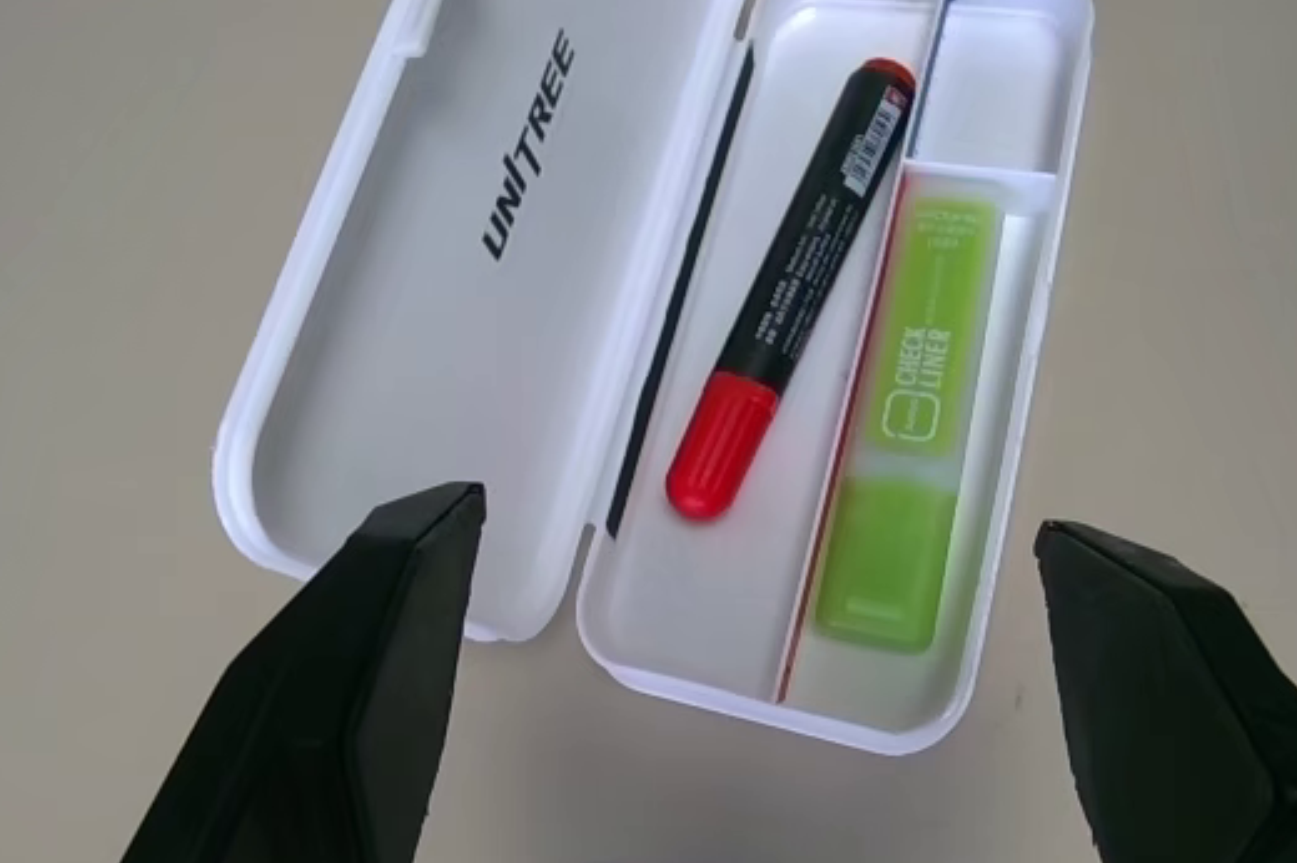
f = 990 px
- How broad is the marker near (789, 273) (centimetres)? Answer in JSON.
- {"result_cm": 1.6}
